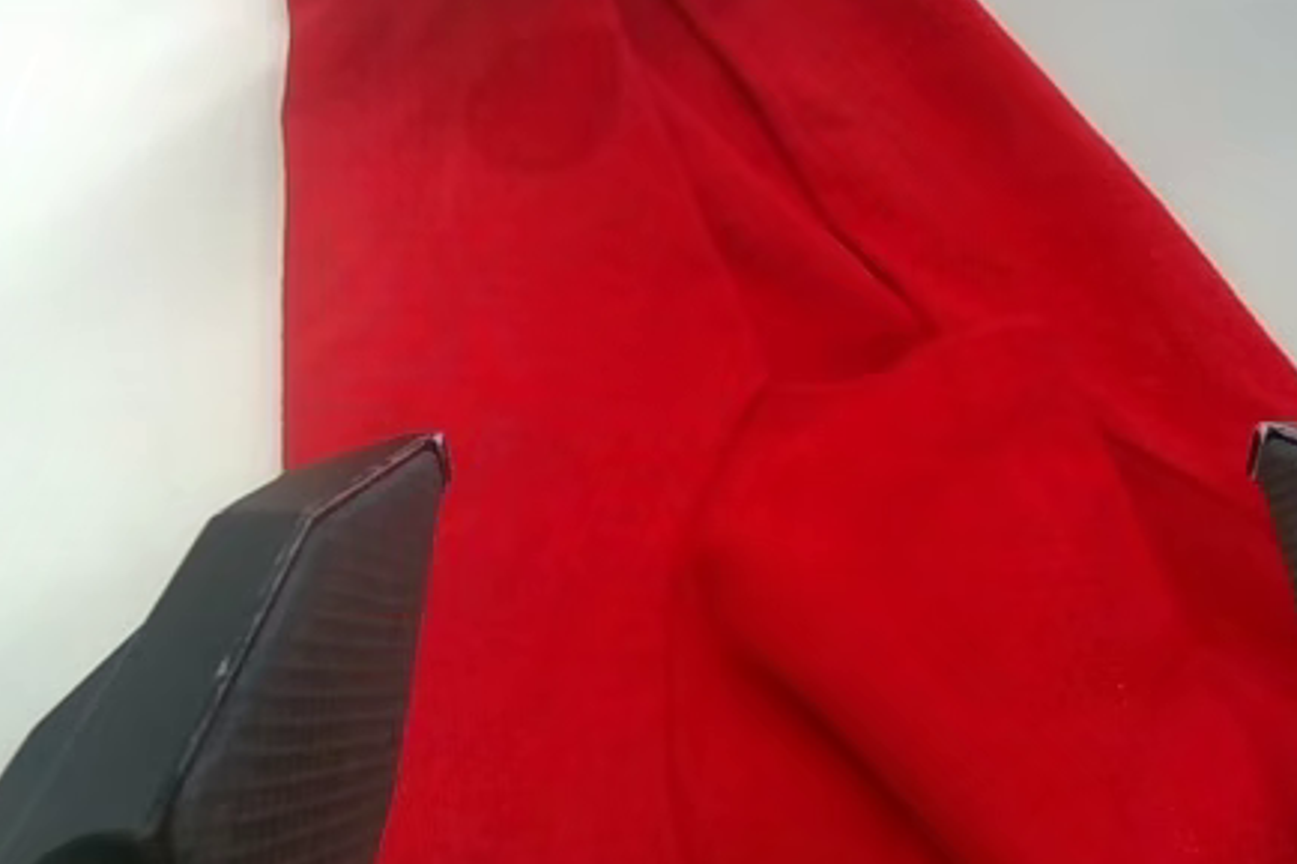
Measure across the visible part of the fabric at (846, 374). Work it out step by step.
True size ≈ 19.0 cm
Edges: (287, 381), (1291, 369)
Size in the image = √((1291 - 287)² + (381 - 369)²) = 1004 px
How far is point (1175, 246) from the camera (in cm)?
23.5
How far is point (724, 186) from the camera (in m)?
0.248
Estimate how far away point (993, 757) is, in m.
0.164
